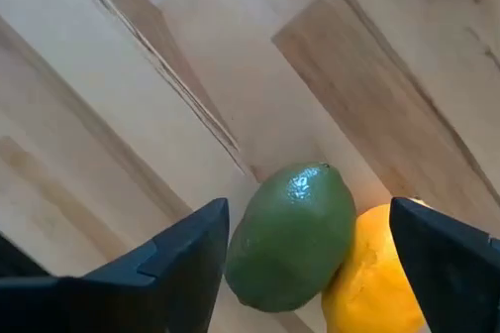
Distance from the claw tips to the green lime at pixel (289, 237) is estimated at 23 mm.
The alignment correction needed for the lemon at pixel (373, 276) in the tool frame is 27 mm to the right and 40 mm down.
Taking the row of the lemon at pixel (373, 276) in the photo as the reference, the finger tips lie above it.
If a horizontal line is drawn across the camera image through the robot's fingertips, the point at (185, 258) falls below it.
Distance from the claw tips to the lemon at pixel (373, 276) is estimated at 51 mm.
